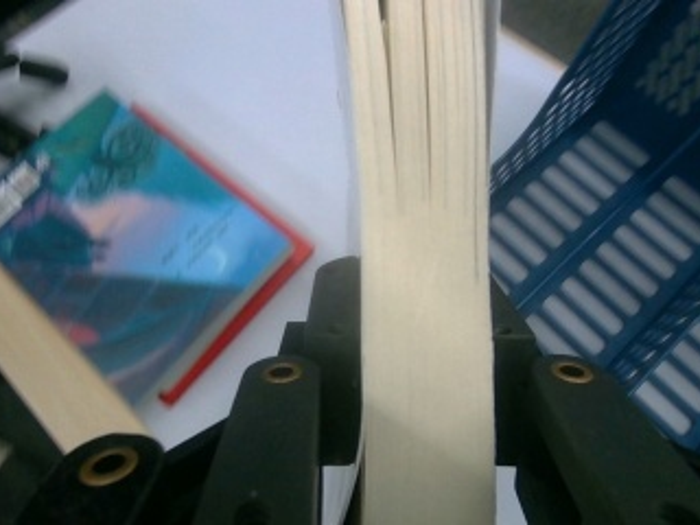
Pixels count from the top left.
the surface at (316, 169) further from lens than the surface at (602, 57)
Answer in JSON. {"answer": true}
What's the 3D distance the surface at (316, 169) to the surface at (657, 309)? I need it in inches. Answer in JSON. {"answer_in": 12.5}
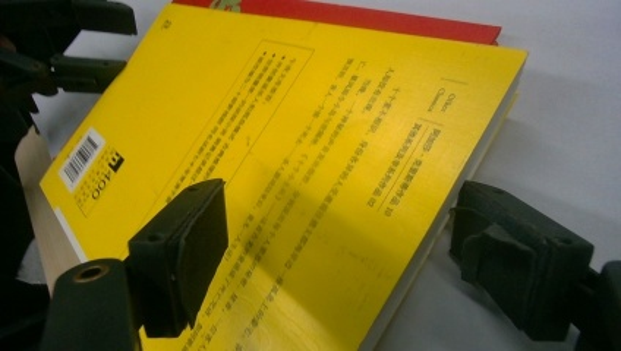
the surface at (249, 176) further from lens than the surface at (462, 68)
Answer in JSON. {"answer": true}
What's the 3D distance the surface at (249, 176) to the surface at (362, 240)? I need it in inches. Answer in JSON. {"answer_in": 2.1}
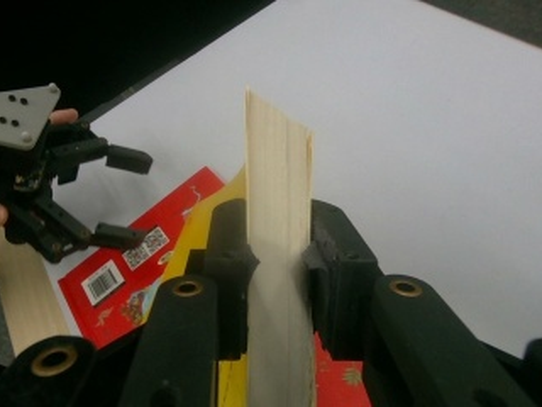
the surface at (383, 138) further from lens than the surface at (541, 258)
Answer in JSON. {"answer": true}
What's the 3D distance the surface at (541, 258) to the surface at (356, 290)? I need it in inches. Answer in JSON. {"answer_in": 10.3}
